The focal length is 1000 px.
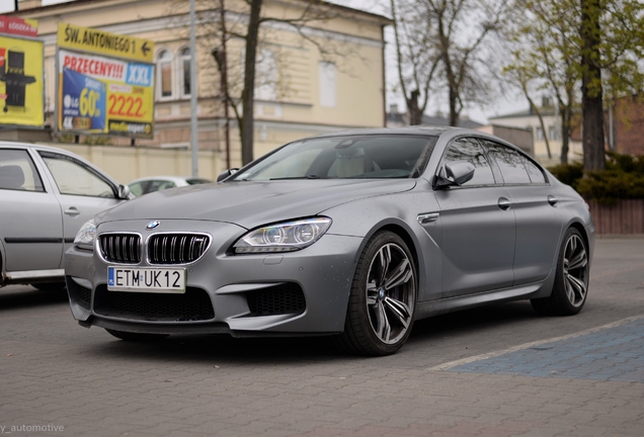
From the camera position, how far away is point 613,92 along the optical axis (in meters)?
22.6

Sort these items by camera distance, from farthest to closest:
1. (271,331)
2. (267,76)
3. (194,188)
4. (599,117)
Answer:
(267,76) > (599,117) > (194,188) > (271,331)

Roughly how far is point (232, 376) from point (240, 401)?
68 centimetres

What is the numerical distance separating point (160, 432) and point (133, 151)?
101 feet

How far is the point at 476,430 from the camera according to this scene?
14.1 feet

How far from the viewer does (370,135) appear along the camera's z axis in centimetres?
751

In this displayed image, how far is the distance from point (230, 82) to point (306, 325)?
2954 centimetres

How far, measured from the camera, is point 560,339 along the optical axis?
6.96m

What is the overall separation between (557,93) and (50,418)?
3955 centimetres

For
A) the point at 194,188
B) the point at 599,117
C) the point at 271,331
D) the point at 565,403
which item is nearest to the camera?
the point at 565,403

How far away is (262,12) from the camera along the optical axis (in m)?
43.2

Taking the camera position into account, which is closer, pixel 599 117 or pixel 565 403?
pixel 565 403

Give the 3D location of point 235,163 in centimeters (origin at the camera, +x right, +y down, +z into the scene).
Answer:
(-364, -232, 4203)

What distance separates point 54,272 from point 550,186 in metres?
4.72

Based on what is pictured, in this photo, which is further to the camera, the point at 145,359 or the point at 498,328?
the point at 498,328

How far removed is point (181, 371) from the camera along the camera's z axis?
581 cm

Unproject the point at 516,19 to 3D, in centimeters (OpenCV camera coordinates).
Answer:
(682, -696, 3497)

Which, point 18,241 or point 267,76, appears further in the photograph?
point 267,76

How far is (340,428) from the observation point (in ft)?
14.3

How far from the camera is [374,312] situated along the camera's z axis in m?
6.20

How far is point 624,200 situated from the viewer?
2133 centimetres

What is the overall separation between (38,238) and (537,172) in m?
4.63

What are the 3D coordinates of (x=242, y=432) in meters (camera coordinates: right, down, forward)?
(-0.34, 0.92, 4.30)
